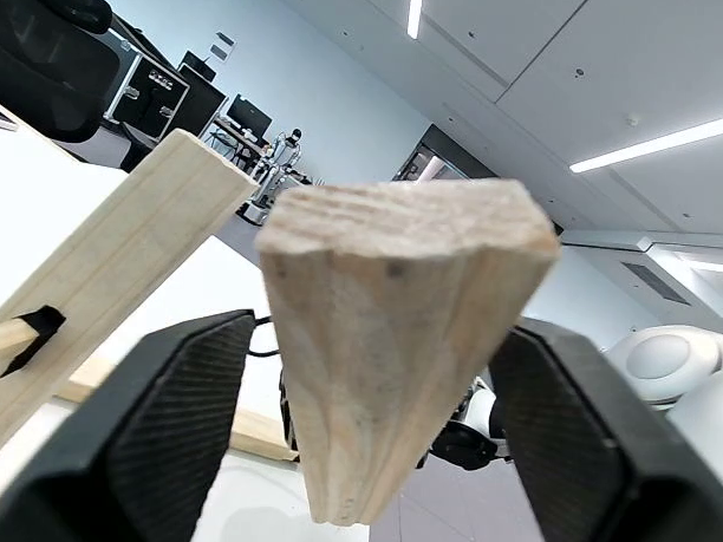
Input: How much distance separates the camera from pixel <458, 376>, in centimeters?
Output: About 7.8 centimeters
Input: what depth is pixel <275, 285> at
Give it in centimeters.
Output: About 6.4 centimeters
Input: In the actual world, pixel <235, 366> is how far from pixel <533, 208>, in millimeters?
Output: About 78 millimeters
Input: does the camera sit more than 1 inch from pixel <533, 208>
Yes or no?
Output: Yes
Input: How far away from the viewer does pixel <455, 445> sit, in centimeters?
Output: About 33.4 centimeters
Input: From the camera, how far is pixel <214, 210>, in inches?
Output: About 6.2 inches
